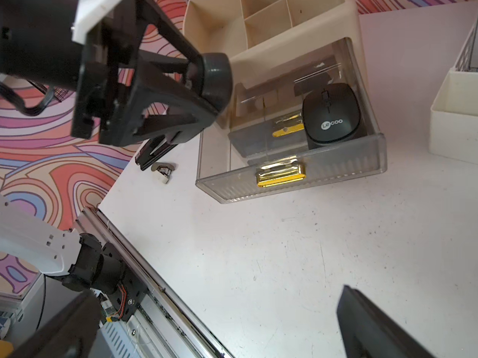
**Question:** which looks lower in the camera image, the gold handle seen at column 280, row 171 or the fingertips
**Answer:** The fingertips.

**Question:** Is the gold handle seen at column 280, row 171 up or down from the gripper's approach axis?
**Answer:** Down.

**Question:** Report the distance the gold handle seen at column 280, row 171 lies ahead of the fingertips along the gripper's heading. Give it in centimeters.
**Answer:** 17.1 centimeters forward.

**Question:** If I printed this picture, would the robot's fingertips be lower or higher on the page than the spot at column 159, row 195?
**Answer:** Lower.

